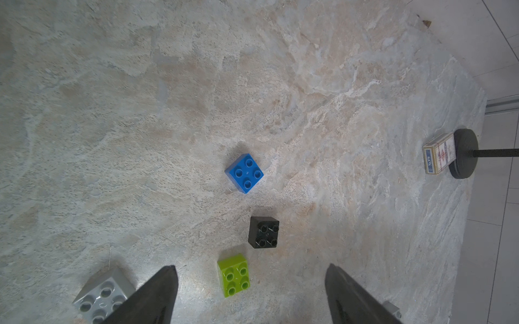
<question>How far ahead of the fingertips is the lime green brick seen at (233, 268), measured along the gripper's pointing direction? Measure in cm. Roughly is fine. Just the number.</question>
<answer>7</answer>
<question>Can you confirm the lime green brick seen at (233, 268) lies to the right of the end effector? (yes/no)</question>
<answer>no</answer>
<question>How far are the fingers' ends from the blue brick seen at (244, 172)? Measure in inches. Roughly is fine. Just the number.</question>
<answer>5</answer>
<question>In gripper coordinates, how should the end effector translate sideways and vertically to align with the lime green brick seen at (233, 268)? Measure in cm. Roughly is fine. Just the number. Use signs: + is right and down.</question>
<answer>(-2, 9)</answer>
